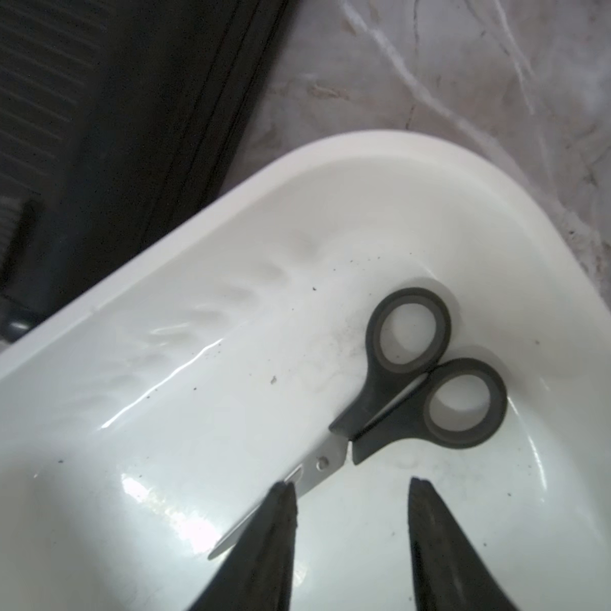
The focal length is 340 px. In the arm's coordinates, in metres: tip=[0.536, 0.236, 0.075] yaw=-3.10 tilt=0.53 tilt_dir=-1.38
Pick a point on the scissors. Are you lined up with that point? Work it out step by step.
Scissors: at (362, 427)
Where the gripper would land: (365, 442)
Error right in the image ≈ -0.002 m
Error up in the image ≈ 0.005 m
Image right, in the arm's axes = (cos(yaw), sin(yaw)) = (cos(-3.10), sin(-3.10)) = (-0.999, -0.042)
Image up, in the arm's axes = (-sin(yaw), cos(yaw)) = (0.042, -0.999)
Move = error right · image right + error up · image up = -0.002 · (-0.999, -0.042) + 0.005 · (0.042, -0.999) = (0.002, -0.005) m
Goal = tip + move = (0.536, 0.236) + (0.002, -0.005) = (0.538, 0.231) m
Distance to move = √(0.002² + (-0.005)²) = 0.005 m
Lined up (within 0.02 m)? 0.005 < 0.02, so yes
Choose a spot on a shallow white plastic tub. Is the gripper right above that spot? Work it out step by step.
Shallow white plastic tub: at (60, 491)
Where the gripper would land: (365, 442)
Error right in the image ≈ -0.141 m
Error up in the image ≈ -0.028 m
Image right, in the arm's axes = (cos(yaw), sin(yaw)) = (cos(-3.10), sin(-3.10)) = (-0.999, -0.042)
Image up, in the arm's axes = (-sin(yaw), cos(yaw)) = (0.042, -0.999)
Move = error right · image right + error up · image up = -0.141 · (-0.999, -0.042) + (-0.028) · (0.042, -0.999) = (0.140, 0.034) m
Goal = tip + move = (0.536, 0.236) + (0.140, 0.034) = (0.676, 0.270) m
Distance to move = √(0.140² + 0.034²) = 0.144 m
Lined up (within 0.02 m)? 0.144 ≥ 0.02, so no
